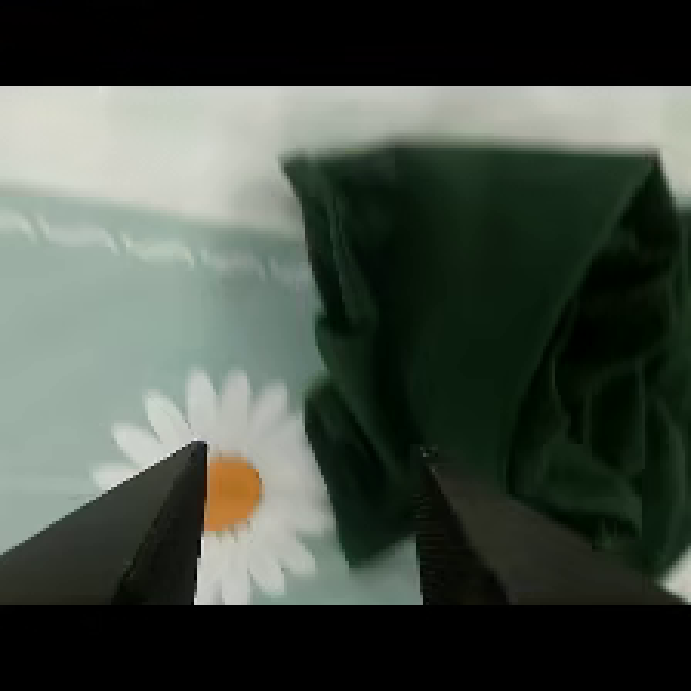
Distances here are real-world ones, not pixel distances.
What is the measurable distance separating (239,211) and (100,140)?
68 millimetres

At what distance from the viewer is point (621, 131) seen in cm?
43.5

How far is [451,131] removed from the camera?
1.290 ft

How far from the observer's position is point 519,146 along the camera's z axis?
1.340 feet

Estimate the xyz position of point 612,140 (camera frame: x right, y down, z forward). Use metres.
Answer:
(0.169, -0.127, 0.432)

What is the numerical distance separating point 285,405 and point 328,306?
52 mm

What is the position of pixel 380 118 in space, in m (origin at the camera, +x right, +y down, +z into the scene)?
(0.030, -0.122, 0.378)

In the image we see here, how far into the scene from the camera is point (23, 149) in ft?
1.035

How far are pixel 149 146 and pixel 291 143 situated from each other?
6.8cm

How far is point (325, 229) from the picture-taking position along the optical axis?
0.350 metres

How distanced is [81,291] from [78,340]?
0.070ft

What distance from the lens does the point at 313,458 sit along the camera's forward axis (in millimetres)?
359

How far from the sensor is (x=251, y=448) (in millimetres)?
347

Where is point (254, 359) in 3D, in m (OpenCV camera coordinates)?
(-0.032, 0.001, 0.349)

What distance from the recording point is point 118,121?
331 mm

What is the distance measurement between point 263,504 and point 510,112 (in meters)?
0.249

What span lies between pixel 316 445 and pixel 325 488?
0.022 meters

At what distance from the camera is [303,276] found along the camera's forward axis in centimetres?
36.0
